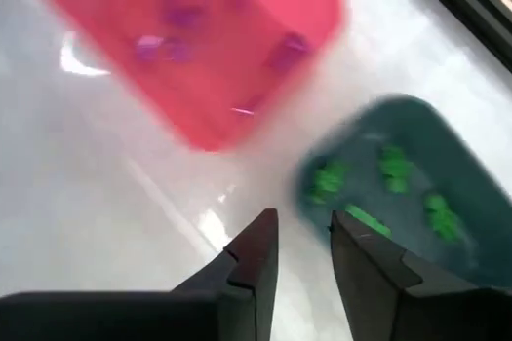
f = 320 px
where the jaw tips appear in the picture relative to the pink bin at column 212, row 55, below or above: below
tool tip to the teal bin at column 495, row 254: 17.1 cm
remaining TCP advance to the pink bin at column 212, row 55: 16.7 cm
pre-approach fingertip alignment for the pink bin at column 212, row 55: 6.5 cm left and 5.5 cm up
